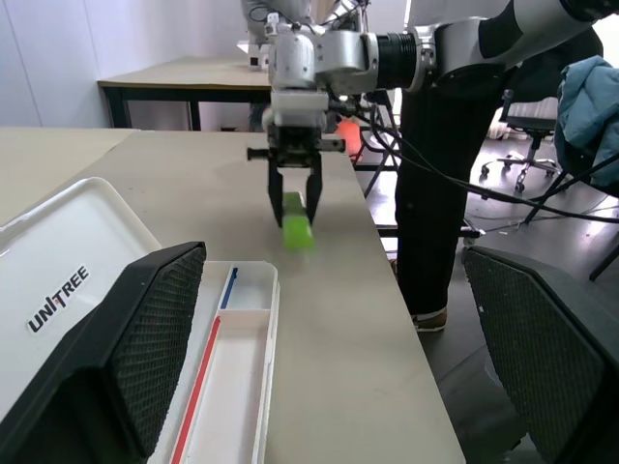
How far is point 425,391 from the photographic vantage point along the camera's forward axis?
0.22m

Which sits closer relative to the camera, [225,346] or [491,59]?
[225,346]

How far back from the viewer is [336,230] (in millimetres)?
395

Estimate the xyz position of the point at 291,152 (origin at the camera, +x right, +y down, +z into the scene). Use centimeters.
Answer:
(-1.7, -7.8, 36.4)

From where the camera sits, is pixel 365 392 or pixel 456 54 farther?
pixel 456 54

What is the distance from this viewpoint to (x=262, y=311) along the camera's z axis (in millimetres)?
256

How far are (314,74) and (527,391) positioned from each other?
13.39 inches

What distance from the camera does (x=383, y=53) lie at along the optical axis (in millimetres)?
374

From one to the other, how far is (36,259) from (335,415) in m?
0.17

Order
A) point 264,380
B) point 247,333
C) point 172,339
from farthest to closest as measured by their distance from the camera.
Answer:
point 247,333 → point 264,380 → point 172,339

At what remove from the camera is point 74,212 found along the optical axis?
0.745 feet

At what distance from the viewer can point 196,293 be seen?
0.10 m

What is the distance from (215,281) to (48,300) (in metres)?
0.13

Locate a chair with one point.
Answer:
(531, 125)

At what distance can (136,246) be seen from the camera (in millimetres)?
268

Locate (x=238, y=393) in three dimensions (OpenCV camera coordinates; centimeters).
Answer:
(-3.9, 8.9, 21.1)

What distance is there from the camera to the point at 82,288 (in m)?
0.21

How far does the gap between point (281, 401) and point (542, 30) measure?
0.36 meters
